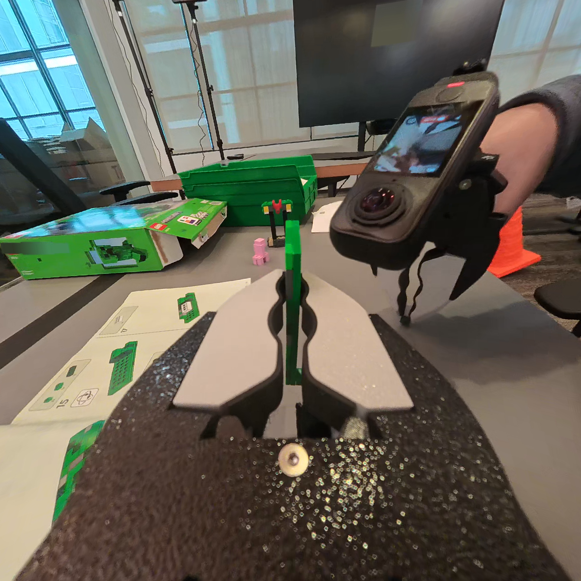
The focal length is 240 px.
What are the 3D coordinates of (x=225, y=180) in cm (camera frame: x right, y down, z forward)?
(-14.4, -24.3, 53.8)

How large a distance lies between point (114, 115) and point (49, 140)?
2.875 feet

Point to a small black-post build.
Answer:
[277,223]

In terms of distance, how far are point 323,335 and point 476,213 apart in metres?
0.135

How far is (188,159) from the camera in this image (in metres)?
3.909

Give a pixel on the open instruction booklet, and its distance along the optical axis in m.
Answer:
(150, 333), 0.278 m

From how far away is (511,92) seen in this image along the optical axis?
10.834 feet

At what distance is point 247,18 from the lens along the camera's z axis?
3.054 metres

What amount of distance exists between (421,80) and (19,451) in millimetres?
3217

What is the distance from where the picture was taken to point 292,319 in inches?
4.72

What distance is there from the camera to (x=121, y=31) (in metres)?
3.080

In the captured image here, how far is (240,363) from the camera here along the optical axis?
75 mm

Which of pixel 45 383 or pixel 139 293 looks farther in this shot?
pixel 139 293

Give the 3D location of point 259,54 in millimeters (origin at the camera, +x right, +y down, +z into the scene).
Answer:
(-411, -3132, 3228)

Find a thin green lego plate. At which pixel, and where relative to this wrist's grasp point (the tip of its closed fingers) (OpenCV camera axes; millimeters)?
[292, 251], offset (1, -7, -46)

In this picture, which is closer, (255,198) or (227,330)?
(227,330)

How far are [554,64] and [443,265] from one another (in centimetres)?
530.1

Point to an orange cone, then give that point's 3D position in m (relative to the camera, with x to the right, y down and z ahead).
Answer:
(510, 248), at (1.329, -0.253, 1.470)

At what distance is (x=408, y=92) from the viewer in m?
2.265

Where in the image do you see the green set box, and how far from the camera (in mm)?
(103, 242), 393 mm

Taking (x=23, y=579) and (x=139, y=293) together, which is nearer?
(x=23, y=579)

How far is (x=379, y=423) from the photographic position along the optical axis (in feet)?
0.197
